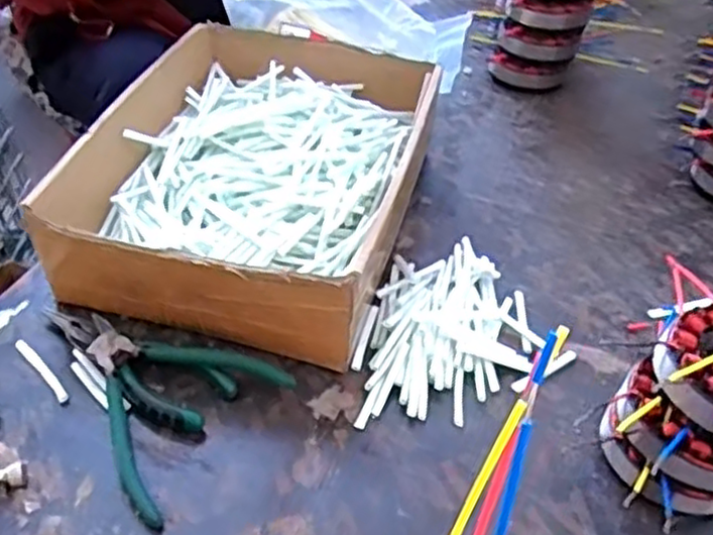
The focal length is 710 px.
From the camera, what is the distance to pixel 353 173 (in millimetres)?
603

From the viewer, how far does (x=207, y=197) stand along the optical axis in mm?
587

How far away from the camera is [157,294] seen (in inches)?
19.09

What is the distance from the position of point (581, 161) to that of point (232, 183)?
34.6cm

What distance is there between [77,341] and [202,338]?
87 millimetres

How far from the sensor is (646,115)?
0.800 meters

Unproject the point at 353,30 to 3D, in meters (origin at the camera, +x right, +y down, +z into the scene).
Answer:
(-0.004, -0.220, 0.678)

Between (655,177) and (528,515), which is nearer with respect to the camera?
(528,515)

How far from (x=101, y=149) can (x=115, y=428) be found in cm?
22.4

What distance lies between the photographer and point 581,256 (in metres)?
0.614

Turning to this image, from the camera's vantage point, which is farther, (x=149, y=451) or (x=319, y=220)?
(x=319, y=220)

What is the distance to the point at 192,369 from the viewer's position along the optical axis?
0.491 m

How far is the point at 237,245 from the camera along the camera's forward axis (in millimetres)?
545

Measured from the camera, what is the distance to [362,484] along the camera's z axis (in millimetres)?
436

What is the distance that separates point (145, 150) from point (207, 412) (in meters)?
0.253

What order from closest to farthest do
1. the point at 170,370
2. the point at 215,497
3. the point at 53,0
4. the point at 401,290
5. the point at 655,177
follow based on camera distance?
the point at 215,497 < the point at 170,370 < the point at 401,290 < the point at 655,177 < the point at 53,0

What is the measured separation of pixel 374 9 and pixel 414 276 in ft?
0.848

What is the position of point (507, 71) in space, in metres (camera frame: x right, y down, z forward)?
(0.163, -0.212, 0.798)

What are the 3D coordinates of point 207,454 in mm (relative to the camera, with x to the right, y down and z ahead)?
(-95, 119, 446)

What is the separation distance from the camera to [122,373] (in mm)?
467

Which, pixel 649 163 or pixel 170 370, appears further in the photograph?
pixel 649 163

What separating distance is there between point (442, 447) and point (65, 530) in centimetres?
23.6

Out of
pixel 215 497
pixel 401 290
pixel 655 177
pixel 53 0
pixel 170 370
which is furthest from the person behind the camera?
pixel 53 0
